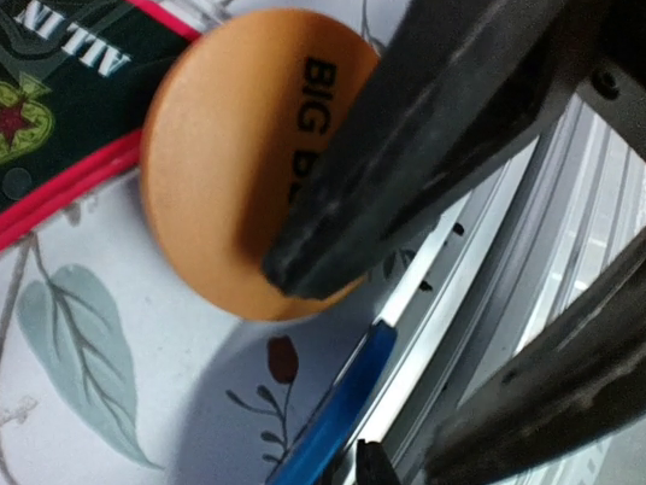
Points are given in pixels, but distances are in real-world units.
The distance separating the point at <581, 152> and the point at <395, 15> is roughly 10.4 centimeters.
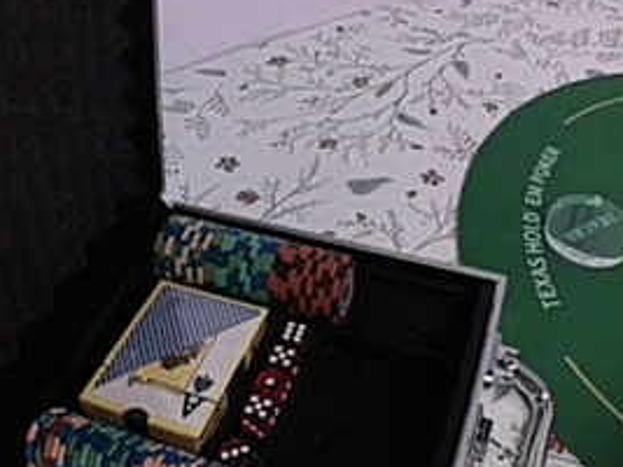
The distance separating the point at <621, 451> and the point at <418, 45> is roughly 41.7 centimeters.
